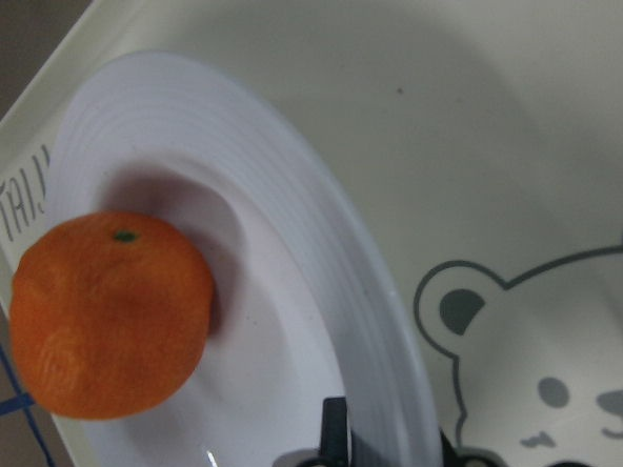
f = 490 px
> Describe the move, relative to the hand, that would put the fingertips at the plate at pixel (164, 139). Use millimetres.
62 left / 92 up / 9 back
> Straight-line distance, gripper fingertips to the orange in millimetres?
93
